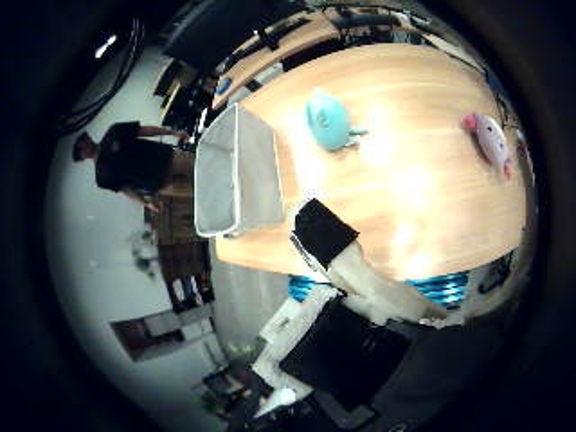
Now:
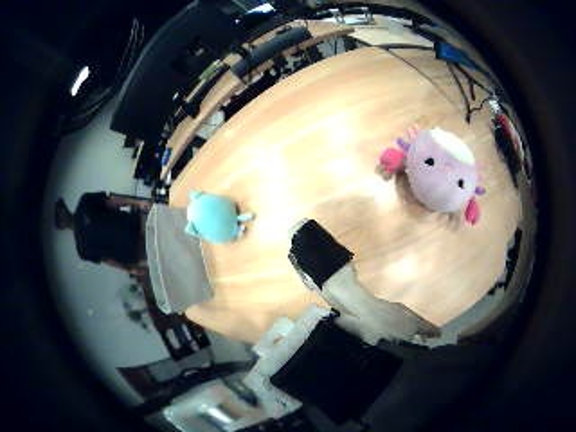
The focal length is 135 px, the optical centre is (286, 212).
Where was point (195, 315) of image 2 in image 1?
[235, 251]
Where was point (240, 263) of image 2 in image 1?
[341, 176]
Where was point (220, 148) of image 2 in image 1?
[312, 76]
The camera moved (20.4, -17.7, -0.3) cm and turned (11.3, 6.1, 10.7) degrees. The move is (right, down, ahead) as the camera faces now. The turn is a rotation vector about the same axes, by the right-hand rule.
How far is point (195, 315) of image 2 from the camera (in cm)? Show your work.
Same point in image 1: (235, 251)
Lens distortion: too large to triangulate
Estimated depth ≈ 45.1 cm
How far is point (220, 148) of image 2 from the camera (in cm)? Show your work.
Same point in image 1: (312, 76)
Lens distortion: too large to triangulate
Estimated depth ≈ 42.7 cm
